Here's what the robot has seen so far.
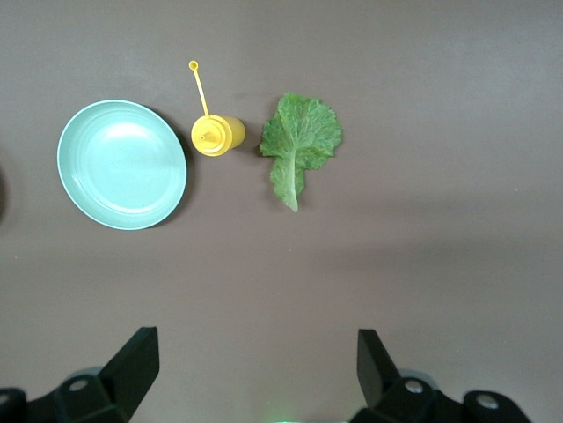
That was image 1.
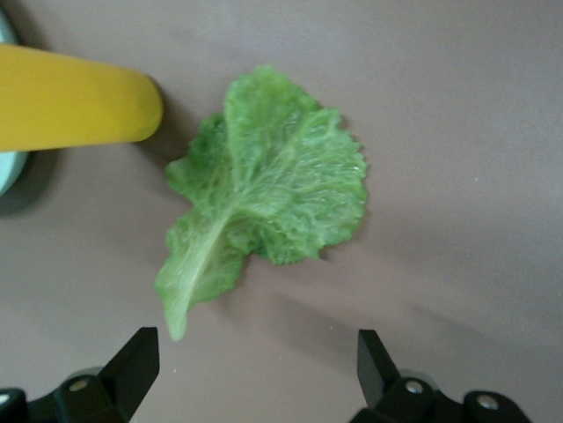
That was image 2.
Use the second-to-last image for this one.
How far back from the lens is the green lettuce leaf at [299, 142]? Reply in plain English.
The depth of the green lettuce leaf at [299, 142] is 51.1 cm.
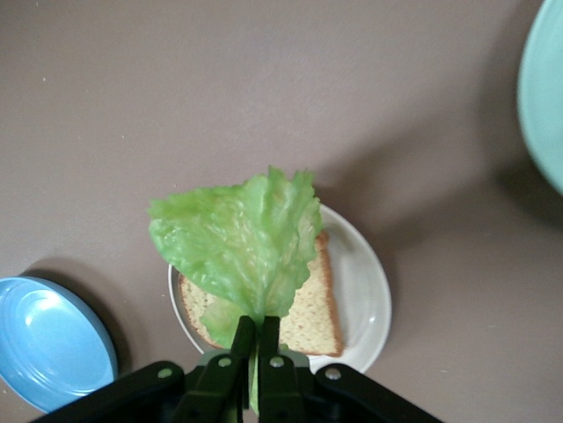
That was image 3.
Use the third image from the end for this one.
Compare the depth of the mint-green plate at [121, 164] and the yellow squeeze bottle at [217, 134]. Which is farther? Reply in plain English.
Between the yellow squeeze bottle at [217, 134] and the mint-green plate at [121, 164], the one that lies farther from the camera is the mint-green plate.
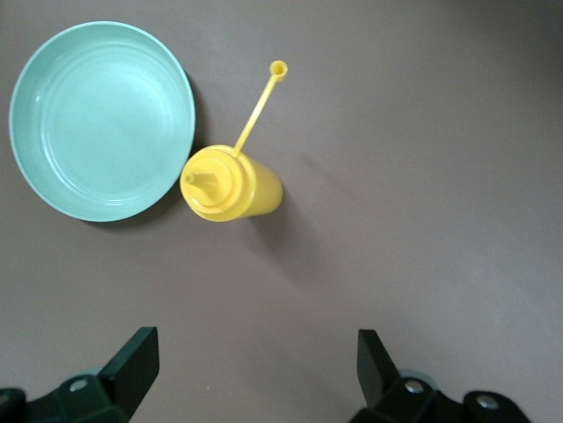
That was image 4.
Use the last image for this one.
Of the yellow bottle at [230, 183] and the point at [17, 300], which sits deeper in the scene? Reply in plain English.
Given the yellow bottle at [230, 183] and the point at [17, 300], the farther one from the lens is the point at [17, 300].
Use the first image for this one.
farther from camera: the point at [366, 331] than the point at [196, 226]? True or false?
False
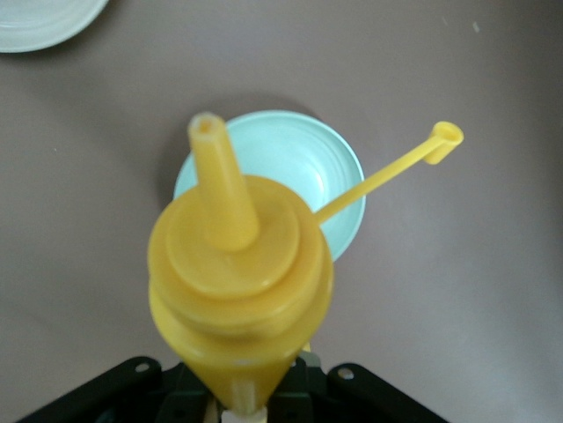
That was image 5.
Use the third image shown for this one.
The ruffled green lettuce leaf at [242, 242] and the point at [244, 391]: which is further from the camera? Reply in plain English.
Between the ruffled green lettuce leaf at [242, 242] and the point at [244, 391], the more distant from the lens is the ruffled green lettuce leaf at [242, 242].
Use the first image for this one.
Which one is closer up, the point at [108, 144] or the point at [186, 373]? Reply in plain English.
Of the point at [108, 144] and the point at [186, 373], nearest the camera position is the point at [108, 144].
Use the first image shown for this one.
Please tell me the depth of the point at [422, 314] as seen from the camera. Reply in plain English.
Seen from the camera, the point at [422, 314] lies at a depth of 60.1 cm.
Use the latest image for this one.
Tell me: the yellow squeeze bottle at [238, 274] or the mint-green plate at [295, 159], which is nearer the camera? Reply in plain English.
Depth-wise, of the yellow squeeze bottle at [238, 274] and the mint-green plate at [295, 159], the nearer is the yellow squeeze bottle.
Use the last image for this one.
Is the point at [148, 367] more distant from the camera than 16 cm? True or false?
False
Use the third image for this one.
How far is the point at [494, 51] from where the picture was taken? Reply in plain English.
Relative to the camera, the point at [494, 51] sits at a depth of 22.0 cm.
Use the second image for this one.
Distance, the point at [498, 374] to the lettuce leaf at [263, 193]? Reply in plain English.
The vector from the point at [498, 374] to the lettuce leaf at [263, 193] has a length of 18.2 cm.
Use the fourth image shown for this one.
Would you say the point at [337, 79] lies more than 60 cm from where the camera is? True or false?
False
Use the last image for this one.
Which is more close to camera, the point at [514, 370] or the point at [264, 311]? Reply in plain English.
Of the two, the point at [514, 370] and the point at [264, 311], the one nearest the camera is the point at [264, 311].
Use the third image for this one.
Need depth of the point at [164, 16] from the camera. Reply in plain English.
The estimated depth of the point at [164, 16] from the camera is 27.3 cm.
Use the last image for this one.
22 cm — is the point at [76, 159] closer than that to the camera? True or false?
False
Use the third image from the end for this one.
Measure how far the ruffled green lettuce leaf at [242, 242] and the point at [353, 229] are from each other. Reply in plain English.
Measured point to point, the ruffled green lettuce leaf at [242, 242] and the point at [353, 229] are 12.7 cm apart.
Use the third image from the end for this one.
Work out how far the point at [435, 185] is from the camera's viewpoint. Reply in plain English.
Looking through the camera, the point at [435, 185] is about 25.5 cm away.
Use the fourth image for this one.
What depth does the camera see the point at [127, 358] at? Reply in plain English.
The depth of the point at [127, 358] is 12.2 cm.
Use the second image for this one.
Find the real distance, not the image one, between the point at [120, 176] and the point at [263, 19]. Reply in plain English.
The point at [263, 19] lies at a distance from the point at [120, 176] of about 15.1 cm.
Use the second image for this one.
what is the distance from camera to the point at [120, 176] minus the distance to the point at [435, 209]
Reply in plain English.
The range offset of the point at [120, 176] beyond the point at [435, 209] is 5.9 cm.
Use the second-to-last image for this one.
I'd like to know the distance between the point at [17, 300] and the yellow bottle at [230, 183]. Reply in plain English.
Measured in 3D, the distance from the point at [17, 300] to the yellow bottle at [230, 183] is 34.8 cm.
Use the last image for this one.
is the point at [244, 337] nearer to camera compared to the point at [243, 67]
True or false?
True
